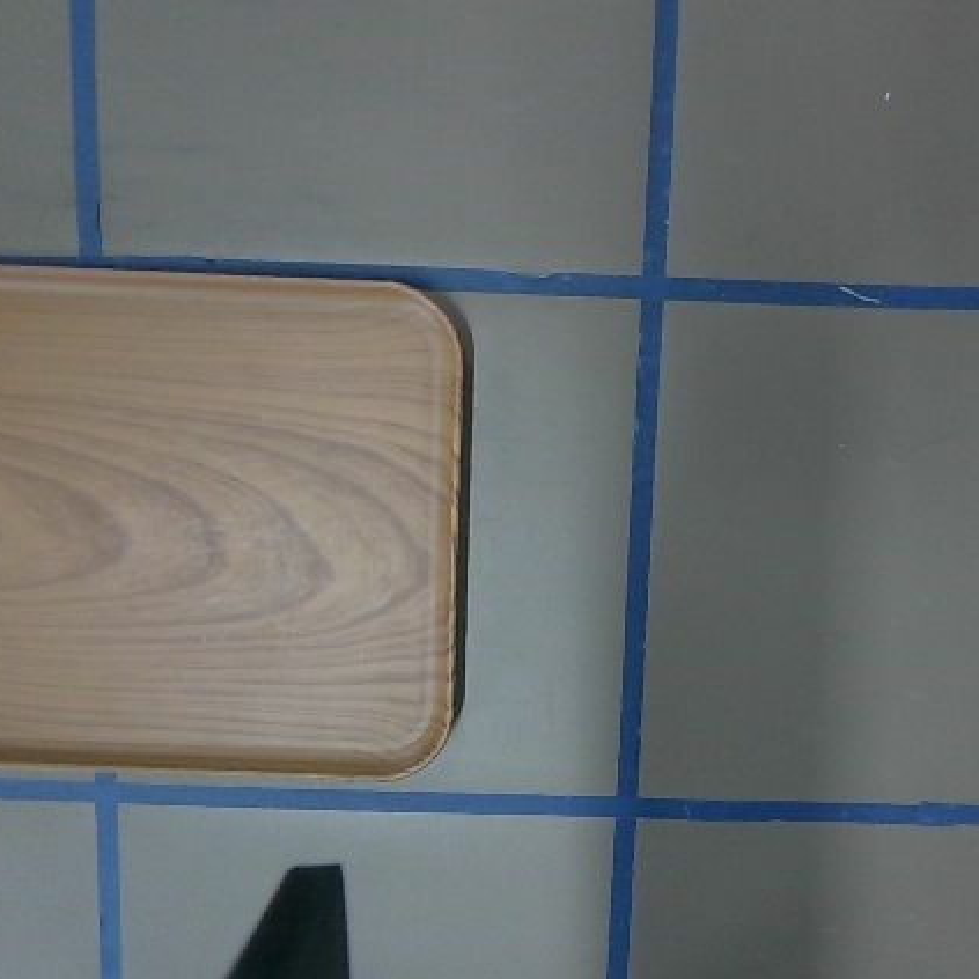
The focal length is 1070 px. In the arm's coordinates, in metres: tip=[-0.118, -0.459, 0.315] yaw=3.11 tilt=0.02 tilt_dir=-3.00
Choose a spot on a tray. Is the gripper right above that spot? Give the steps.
Tray: pixel (114, 524)
Going straight down, the gripper lands at: (598, 552)
Gap right in the picture ~ -0.216 m
Gap up in the picture ~ 0.018 m
Picture right, in the arm's axes = (cos(yaw), sin(yaw)) = (cos(3.11), sin(3.11)) = (-1.000, 0.032)
Picture up, in the arm's axes = (-sin(yaw), cos(yaw)) = (-0.032, -1.000)
Move = gap right * picture right + gap up * picture up = -0.216 * (-1.000, 0.032) + 0.018 * (-0.032, -1.000) = (0.215, -0.025) m
Target = tip + move = (-0.118, -0.459) + (0.215, -0.025) = (0.097, -0.484) m
Length of the move = sqrt(0.215**2 + (-0.025)**2) = 0.216 m
Lined up (within 0.02 m)? 0.216 >= 0.02, so no
